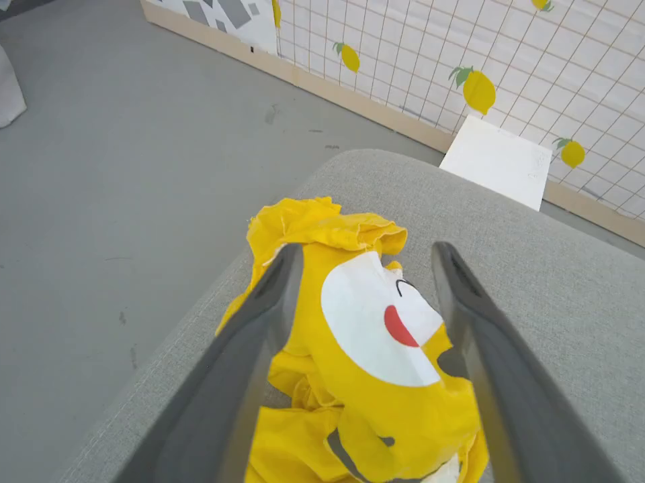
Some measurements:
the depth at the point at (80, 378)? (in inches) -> roughly 22.8 inches
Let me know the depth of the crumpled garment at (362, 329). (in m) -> roughly 0.157 meters
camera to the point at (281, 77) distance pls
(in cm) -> roughly 100.1 centimeters
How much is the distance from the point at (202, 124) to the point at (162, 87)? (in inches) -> roughly 8.3 inches
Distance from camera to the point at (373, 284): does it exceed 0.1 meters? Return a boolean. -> true
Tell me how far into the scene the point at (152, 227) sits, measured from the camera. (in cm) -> roughly 73.8 centimeters
